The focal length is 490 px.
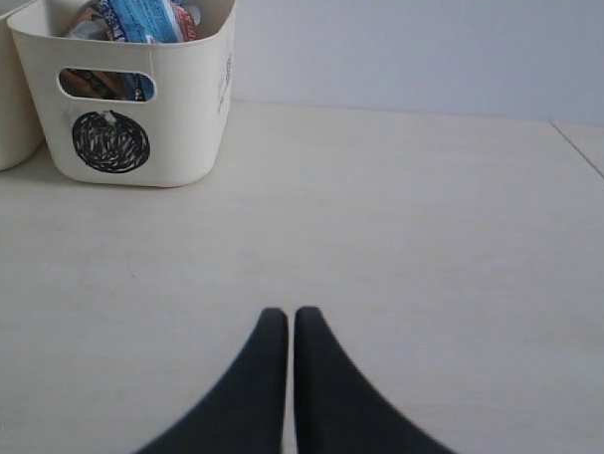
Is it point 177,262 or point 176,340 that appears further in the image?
point 177,262

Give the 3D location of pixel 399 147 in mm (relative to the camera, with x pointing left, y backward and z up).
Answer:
(-116, -580, 94)

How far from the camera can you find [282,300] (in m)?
0.368

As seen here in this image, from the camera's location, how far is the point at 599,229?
47.3 cm

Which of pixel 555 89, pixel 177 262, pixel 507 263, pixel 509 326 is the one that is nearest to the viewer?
pixel 509 326

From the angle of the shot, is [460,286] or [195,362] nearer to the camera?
[195,362]

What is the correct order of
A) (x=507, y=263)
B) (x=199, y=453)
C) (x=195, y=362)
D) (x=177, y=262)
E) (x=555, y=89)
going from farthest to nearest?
1. (x=555, y=89)
2. (x=507, y=263)
3. (x=177, y=262)
4. (x=195, y=362)
5. (x=199, y=453)

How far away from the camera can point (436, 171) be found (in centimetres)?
54.1

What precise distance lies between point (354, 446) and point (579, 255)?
44.3cm

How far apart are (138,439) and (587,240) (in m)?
0.410

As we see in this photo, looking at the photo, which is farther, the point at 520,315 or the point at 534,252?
the point at 534,252

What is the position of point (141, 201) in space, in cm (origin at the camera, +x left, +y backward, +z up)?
(15.0, -45.7, 2.4)

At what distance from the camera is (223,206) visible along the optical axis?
1.507 feet

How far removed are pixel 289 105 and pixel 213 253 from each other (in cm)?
31.8

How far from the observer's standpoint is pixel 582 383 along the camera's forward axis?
330mm

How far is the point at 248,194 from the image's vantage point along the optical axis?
18.85 inches

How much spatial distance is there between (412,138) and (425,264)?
0.237 metres

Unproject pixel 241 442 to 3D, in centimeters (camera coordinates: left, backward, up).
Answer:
(0.8, -6.5, -2.8)

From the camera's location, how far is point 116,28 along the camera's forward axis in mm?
465

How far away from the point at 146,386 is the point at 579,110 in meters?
0.633

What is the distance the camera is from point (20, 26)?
16.33 inches

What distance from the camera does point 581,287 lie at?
0.406 meters

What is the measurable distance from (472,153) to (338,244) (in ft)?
0.821
